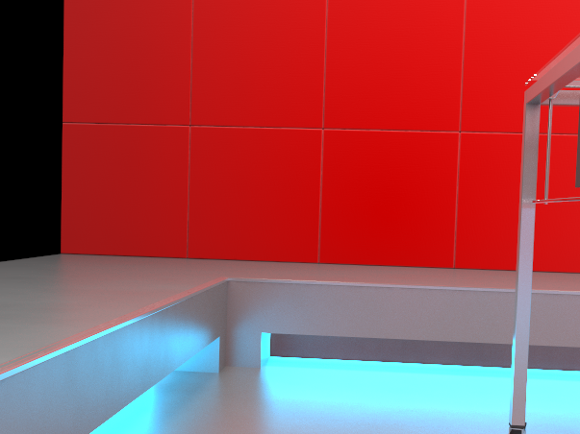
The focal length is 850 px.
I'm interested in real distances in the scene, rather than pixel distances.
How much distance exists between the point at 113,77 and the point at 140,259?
71 cm

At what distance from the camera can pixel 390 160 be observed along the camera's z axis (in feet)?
10.3

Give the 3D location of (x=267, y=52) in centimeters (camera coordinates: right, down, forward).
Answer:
(-8, -61, 319)

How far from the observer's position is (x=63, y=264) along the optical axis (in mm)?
2745

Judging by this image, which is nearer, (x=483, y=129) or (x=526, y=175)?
(x=526, y=175)

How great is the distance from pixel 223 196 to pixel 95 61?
70 cm

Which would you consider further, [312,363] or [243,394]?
[312,363]

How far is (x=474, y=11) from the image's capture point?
3.10m

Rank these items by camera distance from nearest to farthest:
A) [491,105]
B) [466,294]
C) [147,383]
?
[147,383]
[466,294]
[491,105]

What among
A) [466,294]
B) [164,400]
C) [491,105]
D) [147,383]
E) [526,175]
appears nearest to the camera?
[526,175]

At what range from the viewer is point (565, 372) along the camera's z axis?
8.07ft

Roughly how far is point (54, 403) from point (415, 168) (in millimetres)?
2172

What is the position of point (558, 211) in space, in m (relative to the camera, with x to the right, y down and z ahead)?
(0.97, -0.02, 3.08)

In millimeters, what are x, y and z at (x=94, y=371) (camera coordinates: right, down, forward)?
(-301, 238, 1308)

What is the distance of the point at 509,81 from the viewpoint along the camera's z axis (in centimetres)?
309

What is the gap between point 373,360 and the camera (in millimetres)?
2555

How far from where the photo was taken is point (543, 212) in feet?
10.1

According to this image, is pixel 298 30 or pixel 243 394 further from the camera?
pixel 298 30

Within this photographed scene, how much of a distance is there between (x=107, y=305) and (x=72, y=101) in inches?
69.6

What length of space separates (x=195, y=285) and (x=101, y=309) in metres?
0.55

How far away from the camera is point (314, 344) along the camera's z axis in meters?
2.57

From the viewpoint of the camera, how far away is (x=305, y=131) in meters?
3.17

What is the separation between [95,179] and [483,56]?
1.51 meters
